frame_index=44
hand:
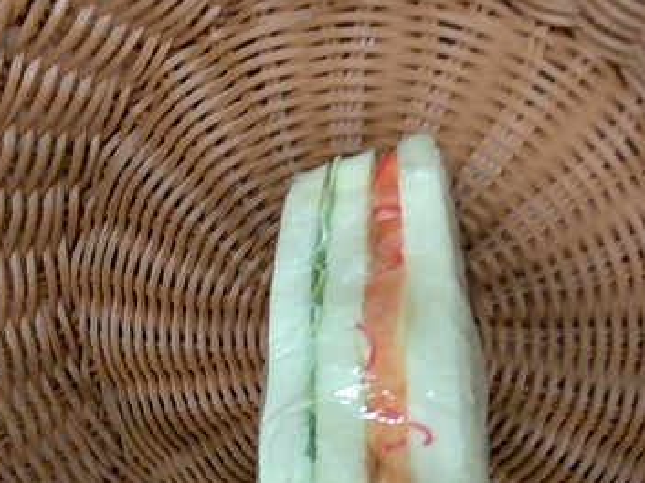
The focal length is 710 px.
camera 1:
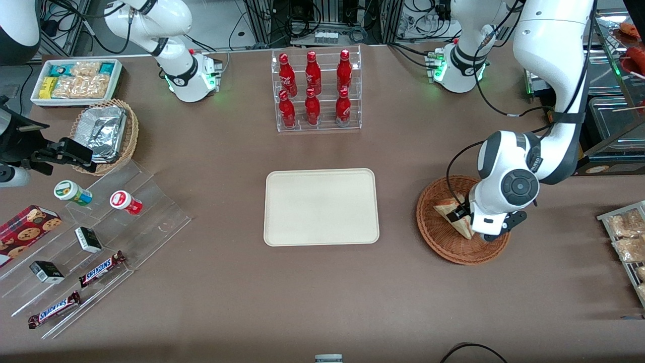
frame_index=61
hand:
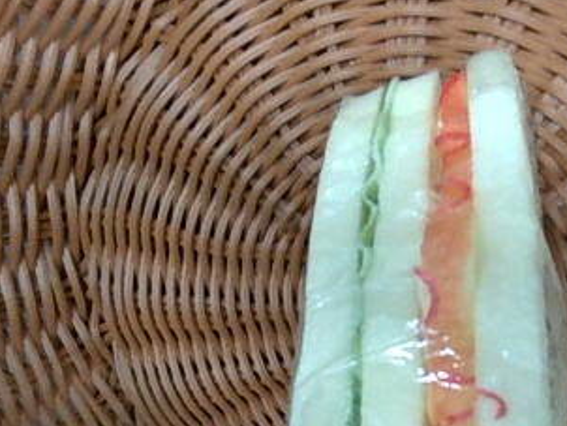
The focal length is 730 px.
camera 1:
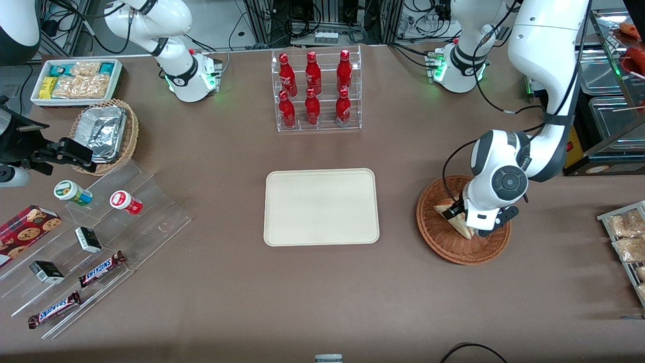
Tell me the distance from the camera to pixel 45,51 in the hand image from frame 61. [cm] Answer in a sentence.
Relative to the camera, pixel 45,51 in the hand image from frame 61 sits at a depth of 21.7 cm.
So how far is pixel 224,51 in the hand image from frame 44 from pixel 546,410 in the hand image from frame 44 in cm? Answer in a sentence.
The vector from pixel 224,51 in the hand image from frame 44 to pixel 546,410 in the hand image from frame 44 has a length of 15.8 cm.
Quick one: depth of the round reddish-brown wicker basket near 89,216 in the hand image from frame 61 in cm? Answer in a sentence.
By my estimate, the round reddish-brown wicker basket near 89,216 in the hand image from frame 61 is 24.2 cm from the camera.
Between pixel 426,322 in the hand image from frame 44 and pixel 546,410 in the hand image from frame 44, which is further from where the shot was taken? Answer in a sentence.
Ranking pixel 546,410 in the hand image from frame 44 and pixel 426,322 in the hand image from frame 44 by depth, the farther comes out as pixel 546,410 in the hand image from frame 44.
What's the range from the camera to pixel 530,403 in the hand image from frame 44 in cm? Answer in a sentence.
The image puts pixel 530,403 in the hand image from frame 44 at a depth of 23.0 cm.
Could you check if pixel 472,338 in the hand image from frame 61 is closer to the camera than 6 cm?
No.
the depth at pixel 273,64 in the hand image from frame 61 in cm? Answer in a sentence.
The z-distance from the camera to pixel 273,64 in the hand image from frame 61 is 21.4 cm.
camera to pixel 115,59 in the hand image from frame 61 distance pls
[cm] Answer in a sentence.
Along the camera's viewing axis, pixel 115,59 in the hand image from frame 61 is 22.7 cm out.
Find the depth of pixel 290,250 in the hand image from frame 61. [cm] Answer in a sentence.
Along the camera's viewing axis, pixel 290,250 in the hand image from frame 61 is 22.3 cm out.
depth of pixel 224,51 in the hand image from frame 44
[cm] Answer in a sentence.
The image puts pixel 224,51 in the hand image from frame 44 at a depth of 23.6 cm.
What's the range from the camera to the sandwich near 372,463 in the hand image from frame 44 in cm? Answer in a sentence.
By my estimate, the sandwich near 372,463 in the hand image from frame 44 is 15.5 cm from the camera.
